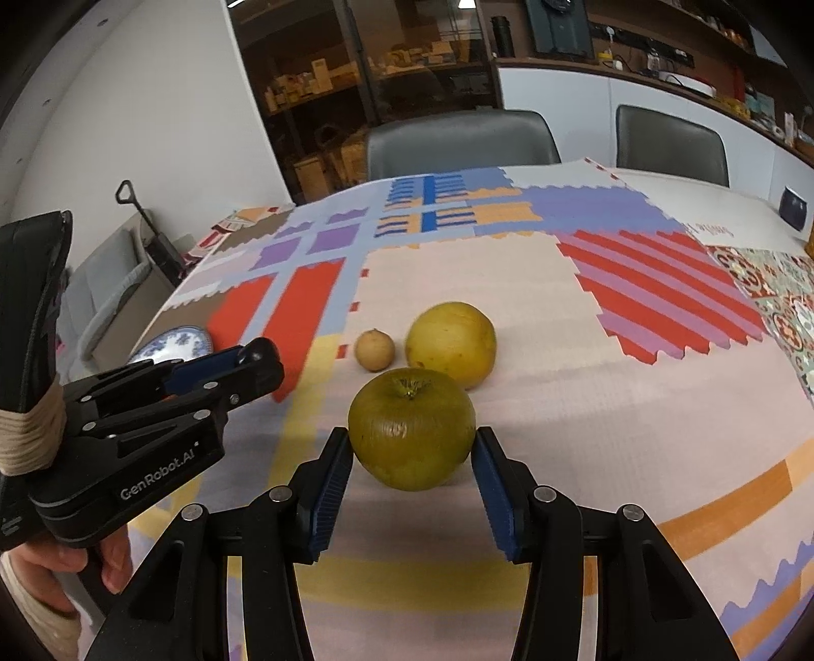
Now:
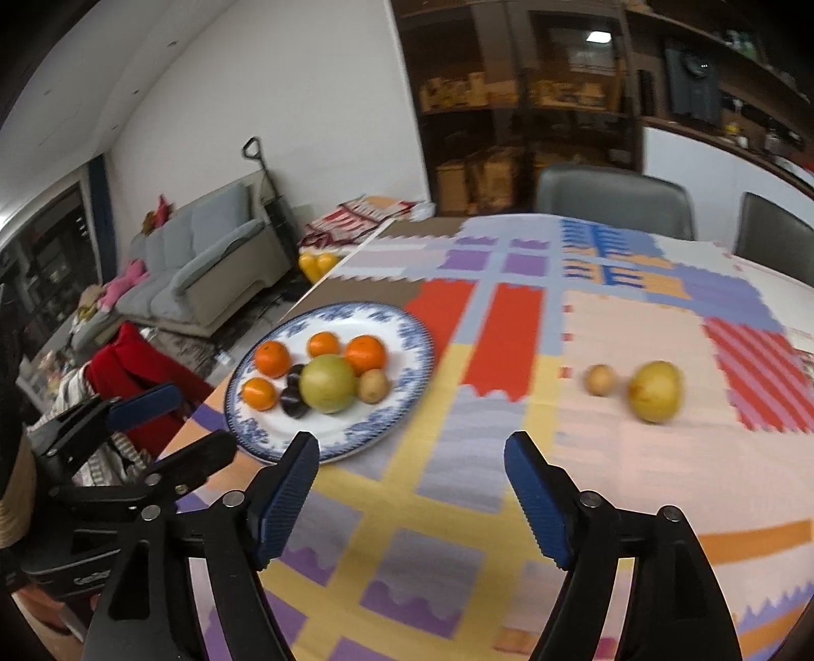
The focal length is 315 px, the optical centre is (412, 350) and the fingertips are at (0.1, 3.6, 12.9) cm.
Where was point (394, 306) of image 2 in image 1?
[194, 325]
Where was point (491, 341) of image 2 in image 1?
[271, 336]
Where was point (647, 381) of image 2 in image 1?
[416, 338]
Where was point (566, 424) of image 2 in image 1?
[328, 417]
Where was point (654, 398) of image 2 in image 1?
[430, 359]
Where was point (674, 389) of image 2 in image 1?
[471, 338]
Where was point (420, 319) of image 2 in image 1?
[213, 331]
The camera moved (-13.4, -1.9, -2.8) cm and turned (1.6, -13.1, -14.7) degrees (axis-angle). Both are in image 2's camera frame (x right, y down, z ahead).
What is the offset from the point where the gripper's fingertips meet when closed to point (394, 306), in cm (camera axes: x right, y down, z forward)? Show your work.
Same point in image 1: (194, 325)
Lens distortion: too large to triangulate
Depth ≈ 35.4 cm
Right of the camera = (x − centre x) × depth / focal length = (394 − 412) × 35.4 / 315 = -2.0 cm
Down from the camera = (y − centre y) × depth / focal length = (306 − 350) × 35.4 / 315 = -4.9 cm
Offset = (right, down, depth) − fingertips = (-2.0, -4.9, 35.4) − (0.1, 3.6, 12.9) = (-2.1, -8.5, 22.5) cm
Between the fingers? no
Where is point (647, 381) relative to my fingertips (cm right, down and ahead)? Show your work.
Same point in image 1: (416, 338)
Lens distortion: too large to triangulate
Depth ≈ 18.4 cm
Right of the camera ≈ 17.4 cm
Down from the camera ≈ 2.3 cm
Offset = (right, down, depth) − fingertips = (17.4, 2.3, 18.4) − (0.1, 3.6, 12.9) = (17.3, -1.3, 5.5) cm
Between the fingers? no
